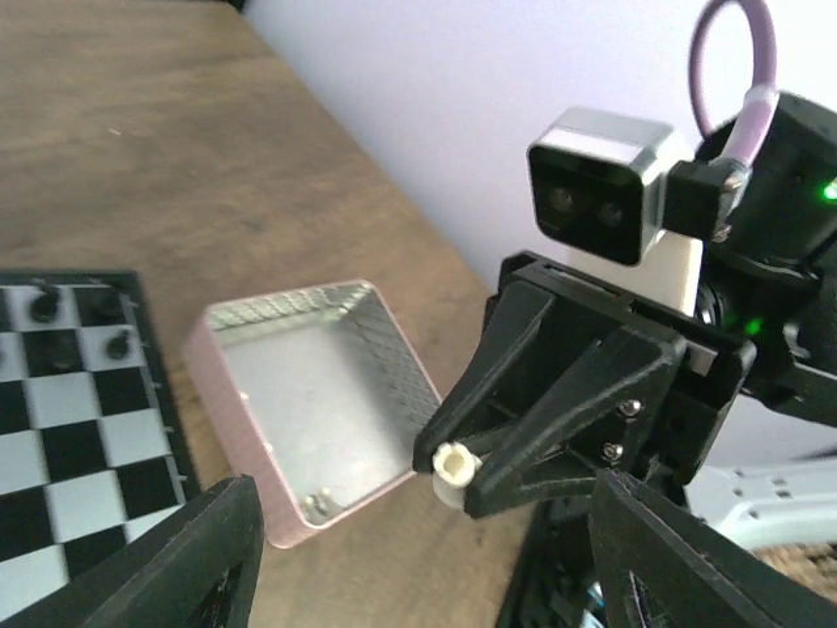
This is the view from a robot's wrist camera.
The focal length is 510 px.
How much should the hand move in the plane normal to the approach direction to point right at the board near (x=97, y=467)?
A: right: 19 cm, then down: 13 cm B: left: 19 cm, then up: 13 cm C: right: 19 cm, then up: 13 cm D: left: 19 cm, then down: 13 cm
D
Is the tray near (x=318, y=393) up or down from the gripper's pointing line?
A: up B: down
B
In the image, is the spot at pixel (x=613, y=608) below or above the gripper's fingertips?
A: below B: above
A
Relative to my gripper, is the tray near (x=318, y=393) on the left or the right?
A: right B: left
B
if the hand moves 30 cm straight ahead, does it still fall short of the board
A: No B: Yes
A
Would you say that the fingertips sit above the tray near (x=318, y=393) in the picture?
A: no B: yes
A
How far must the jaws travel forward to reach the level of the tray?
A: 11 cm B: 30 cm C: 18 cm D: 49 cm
B
